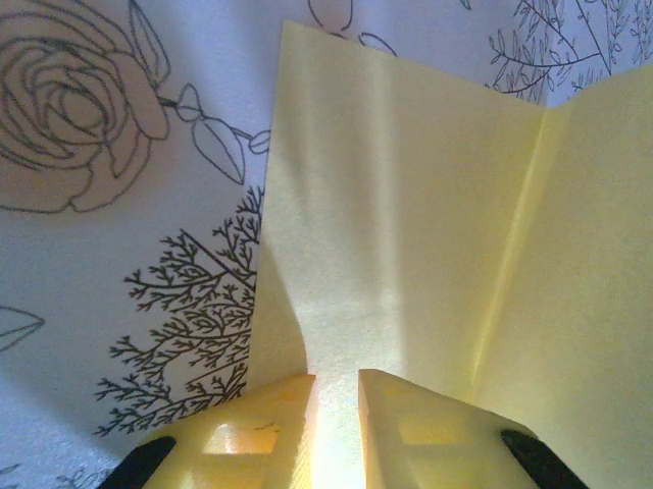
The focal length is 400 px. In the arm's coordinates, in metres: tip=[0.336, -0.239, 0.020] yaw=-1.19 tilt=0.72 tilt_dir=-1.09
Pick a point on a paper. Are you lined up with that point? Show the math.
Paper: pixel (408, 205)
Spot straight below the gripper: (326, 381)
Error right in the picture ≈ 0.025 m
Error up in the picture ≈ 0.040 m
Picture right, in the arm's axes = (cos(yaw), sin(yaw)) = (cos(-1.19), sin(-1.19)) = (0.372, -0.928)
Picture up, in the arm's axes = (-sin(yaw), cos(yaw)) = (0.928, 0.372)
Move = error right × picture right + error up × picture up = 0.025 × (0.372, -0.928) + 0.040 × (0.928, 0.372) = (0.046, -0.008) m
Goal = tip + move = (0.336, -0.239) + (0.046, -0.008) = (0.382, -0.247) m
Length of the move = √(0.046² + (-0.008)²) = 0.047 m
Lined up (within 0.02 m)? 0.047 ≥ 0.02, so no
